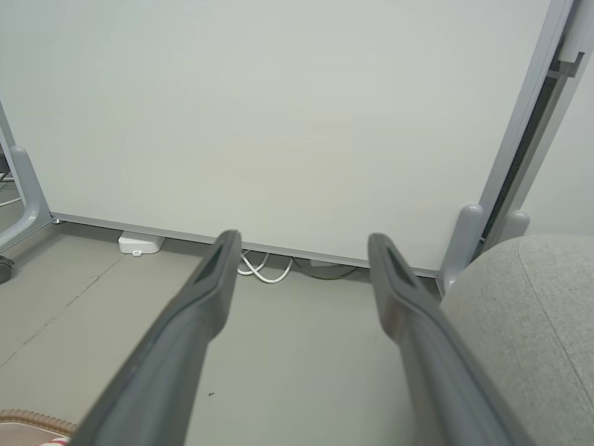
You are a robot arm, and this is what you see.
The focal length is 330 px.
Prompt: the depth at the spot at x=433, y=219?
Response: 0.610 m

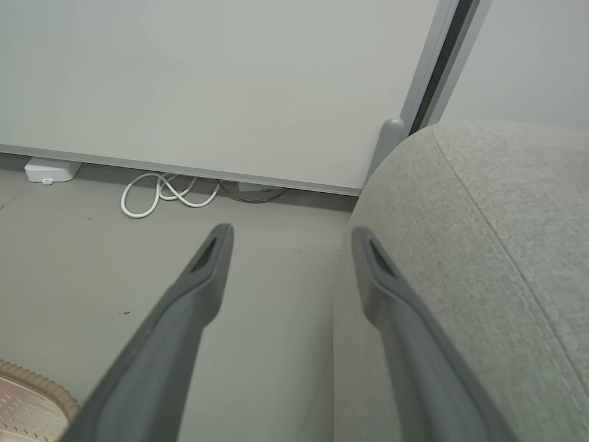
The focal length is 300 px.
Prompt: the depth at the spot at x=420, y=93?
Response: 0.520 m

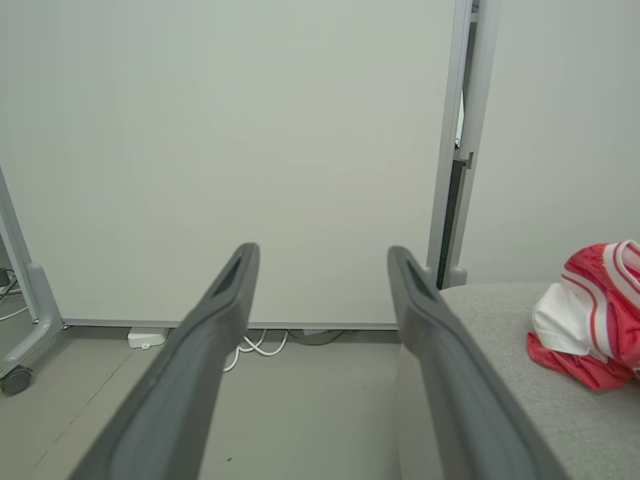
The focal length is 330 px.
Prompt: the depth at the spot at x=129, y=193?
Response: 0.720 m

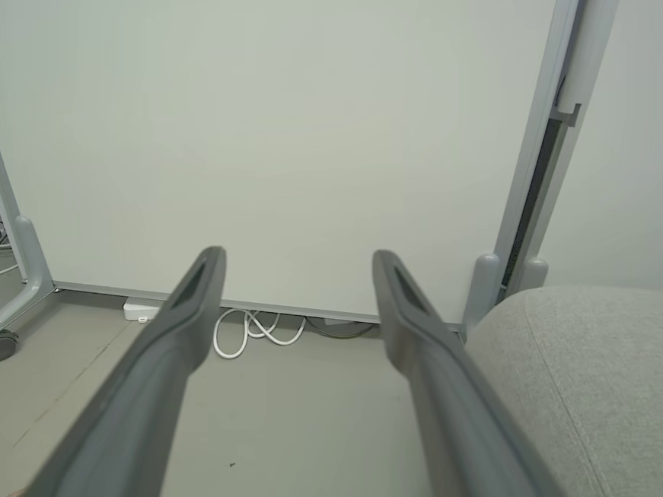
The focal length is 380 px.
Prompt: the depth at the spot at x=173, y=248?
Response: 0.746 m

